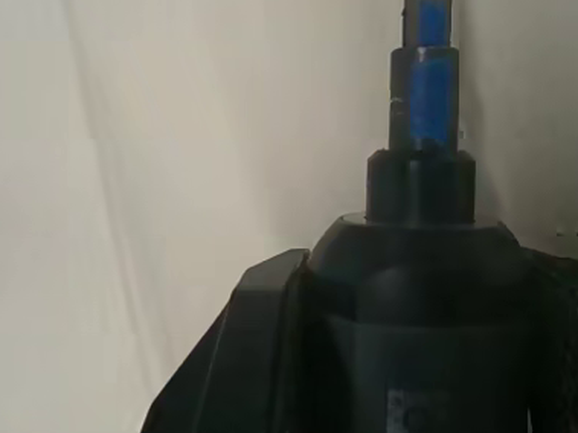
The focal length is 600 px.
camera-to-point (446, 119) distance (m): 0.088
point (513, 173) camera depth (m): 0.093
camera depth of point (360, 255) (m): 0.082
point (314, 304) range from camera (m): 0.084
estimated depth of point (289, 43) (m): 0.128
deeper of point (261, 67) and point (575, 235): point (261, 67)
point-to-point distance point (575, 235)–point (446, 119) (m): 0.026
